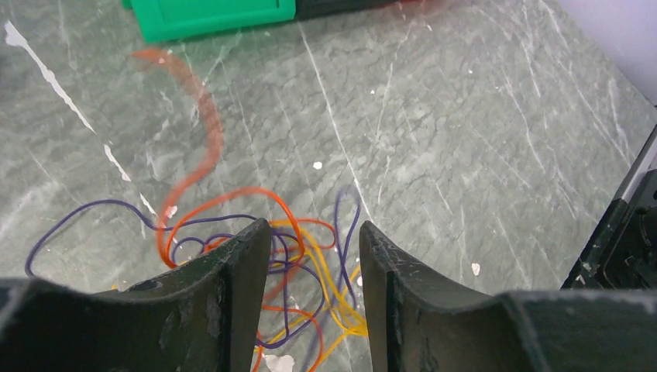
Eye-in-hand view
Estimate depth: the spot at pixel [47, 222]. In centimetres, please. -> Estimated at 19.8 centimeters.
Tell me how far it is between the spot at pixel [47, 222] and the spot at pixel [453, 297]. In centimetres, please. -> They're about 23.3 centimeters apart.
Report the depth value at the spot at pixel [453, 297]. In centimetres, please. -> 6.9 centimeters, roughly.
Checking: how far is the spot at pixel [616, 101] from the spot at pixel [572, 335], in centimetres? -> Straight line: 56.5 centimeters.
